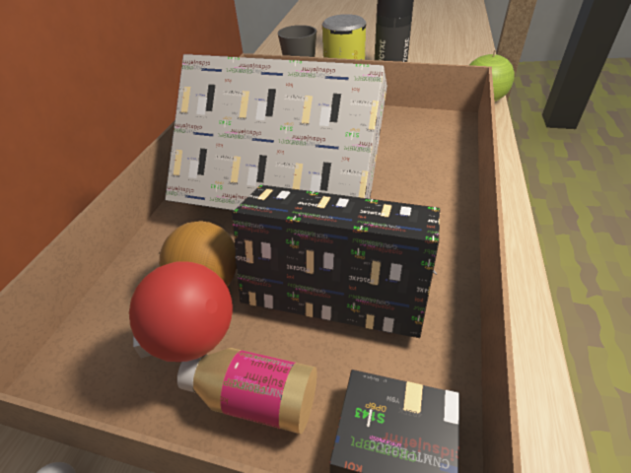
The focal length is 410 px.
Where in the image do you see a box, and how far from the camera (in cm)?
[273, 128], 44.1 cm

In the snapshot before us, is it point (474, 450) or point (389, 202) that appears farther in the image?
point (389, 202)

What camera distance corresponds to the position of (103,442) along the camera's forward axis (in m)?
0.281

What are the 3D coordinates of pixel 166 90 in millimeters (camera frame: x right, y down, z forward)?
(-364, -356, 1001)

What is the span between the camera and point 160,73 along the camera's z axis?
97.0cm

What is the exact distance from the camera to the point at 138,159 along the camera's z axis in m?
0.477

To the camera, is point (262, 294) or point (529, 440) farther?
point (262, 294)

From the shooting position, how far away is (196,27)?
1.104m

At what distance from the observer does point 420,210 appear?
35.2cm

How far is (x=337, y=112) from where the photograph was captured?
16.74 inches

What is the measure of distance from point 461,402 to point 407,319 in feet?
0.249

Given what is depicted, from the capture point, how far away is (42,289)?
377 millimetres

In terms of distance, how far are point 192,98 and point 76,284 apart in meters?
0.233

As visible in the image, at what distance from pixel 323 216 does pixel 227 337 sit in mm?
149

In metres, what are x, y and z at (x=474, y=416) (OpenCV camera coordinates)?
(0.124, 0.140, 0.320)

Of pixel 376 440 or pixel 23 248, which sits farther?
pixel 23 248

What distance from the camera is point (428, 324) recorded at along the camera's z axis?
1.251 feet

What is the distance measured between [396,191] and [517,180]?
15.8 centimetres

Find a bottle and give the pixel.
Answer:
(252, 387)
